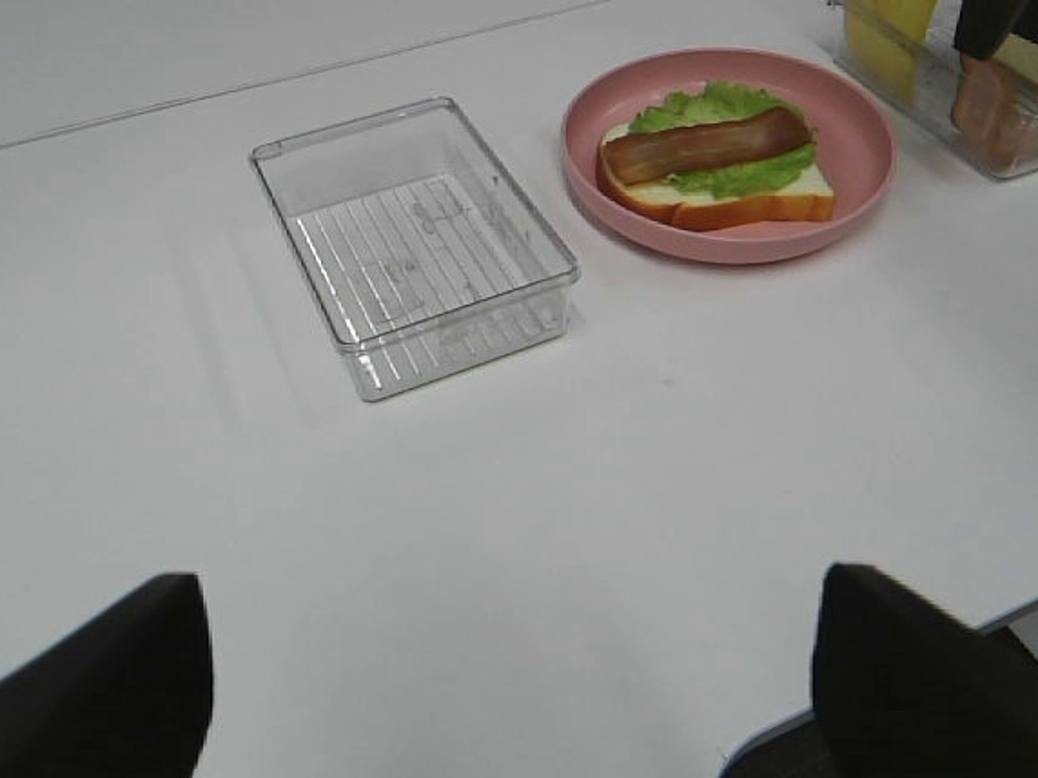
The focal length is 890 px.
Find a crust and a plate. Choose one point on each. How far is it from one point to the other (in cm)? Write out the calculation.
Crust: at (770, 207), depth ≈ 54.2 cm
Plate: at (853, 131), depth ≈ 58.5 cm
Gap in the image plane ≈ 8.8 cm
Depth gap = 58.5 - 54.2 = 4.3 cm
Straight-line distance = sqrt(gap in the image plane^2 + depth gap^2) = sqrt(8.8^2 + 4.3^2) = 9.8 cm
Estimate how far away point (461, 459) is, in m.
0.445
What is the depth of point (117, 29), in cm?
74.4
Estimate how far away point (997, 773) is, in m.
0.081
